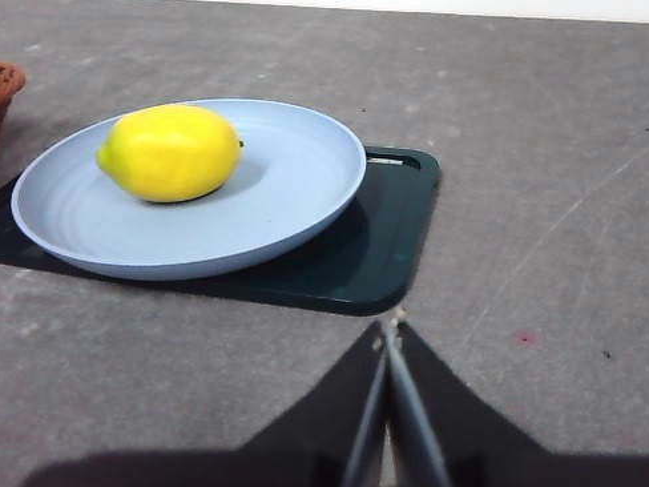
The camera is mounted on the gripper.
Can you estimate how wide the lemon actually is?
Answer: ~5.6 cm
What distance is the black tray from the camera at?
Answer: ~31.8 cm
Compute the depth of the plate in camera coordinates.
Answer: ~39.0 cm
